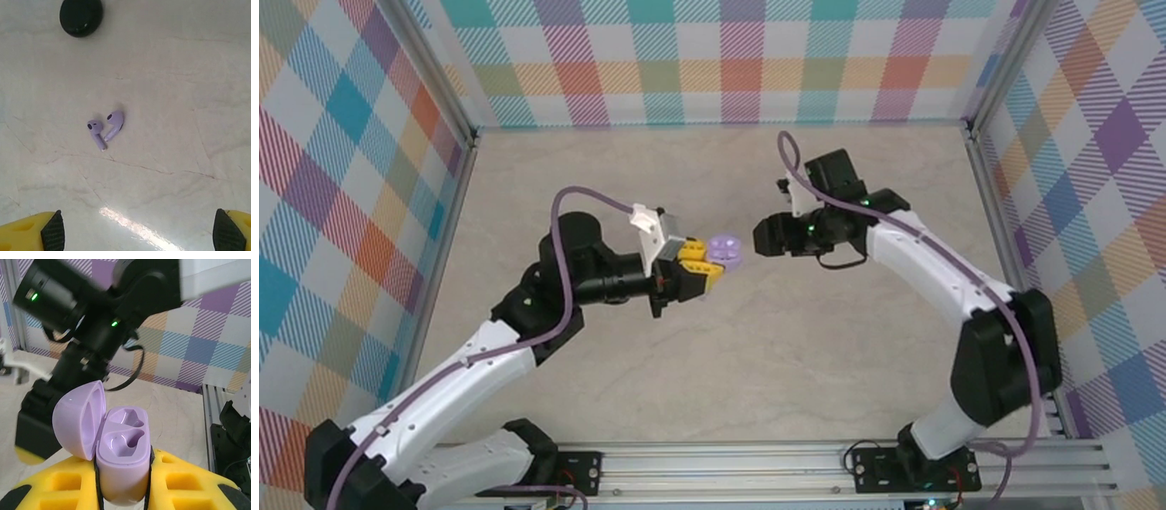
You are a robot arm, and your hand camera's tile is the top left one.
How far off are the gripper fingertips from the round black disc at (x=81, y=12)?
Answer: 0.240 meters.
